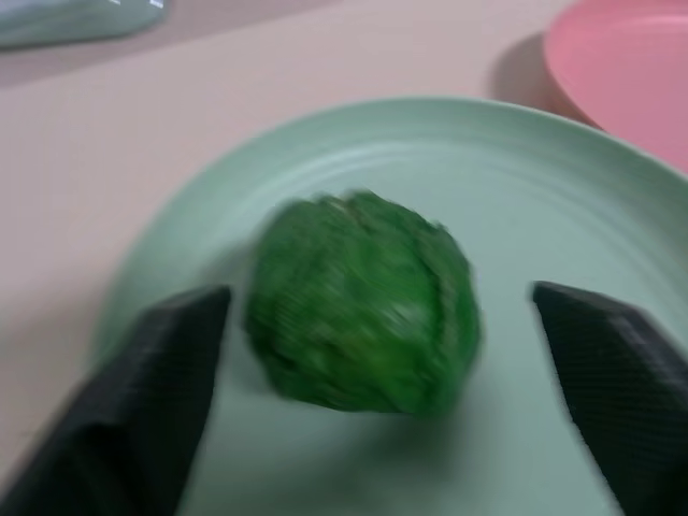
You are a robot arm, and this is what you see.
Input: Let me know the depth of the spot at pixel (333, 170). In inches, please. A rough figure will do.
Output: 7
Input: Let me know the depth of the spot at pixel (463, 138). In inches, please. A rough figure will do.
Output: 7
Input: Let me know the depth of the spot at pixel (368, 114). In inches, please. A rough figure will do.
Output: 7
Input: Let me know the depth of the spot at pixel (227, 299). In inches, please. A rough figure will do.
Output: 4
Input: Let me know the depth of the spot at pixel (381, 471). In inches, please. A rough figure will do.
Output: 4
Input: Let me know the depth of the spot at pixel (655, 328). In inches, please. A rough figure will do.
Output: 3
